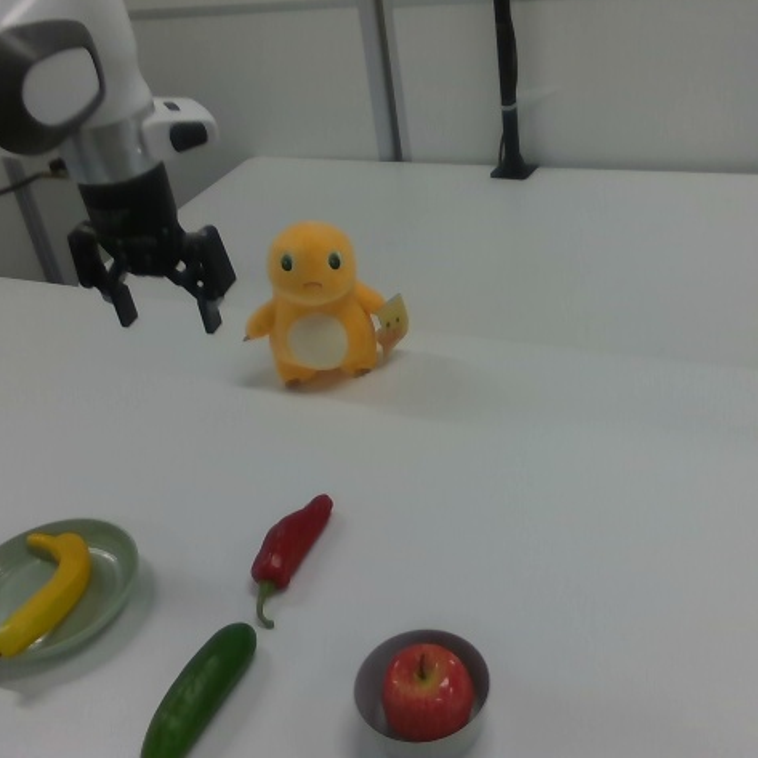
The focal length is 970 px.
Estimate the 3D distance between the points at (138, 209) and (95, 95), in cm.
11.9
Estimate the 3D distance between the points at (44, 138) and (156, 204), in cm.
14.2
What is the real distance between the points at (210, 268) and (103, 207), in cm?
10.4
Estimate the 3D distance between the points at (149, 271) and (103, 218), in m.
0.073
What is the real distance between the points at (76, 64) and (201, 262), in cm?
20.8
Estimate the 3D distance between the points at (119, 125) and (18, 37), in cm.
11.5
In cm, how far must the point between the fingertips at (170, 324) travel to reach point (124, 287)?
5.6
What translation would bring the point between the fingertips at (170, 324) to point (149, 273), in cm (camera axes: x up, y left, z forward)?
4.4, 0.9, -4.7
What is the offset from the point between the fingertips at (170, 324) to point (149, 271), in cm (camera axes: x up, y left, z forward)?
4.6, 0.9, -4.9
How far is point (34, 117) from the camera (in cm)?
68.5
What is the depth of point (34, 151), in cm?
71.1
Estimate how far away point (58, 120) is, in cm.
70.1
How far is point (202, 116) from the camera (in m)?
0.818
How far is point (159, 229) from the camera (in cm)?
85.3
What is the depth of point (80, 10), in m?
0.720
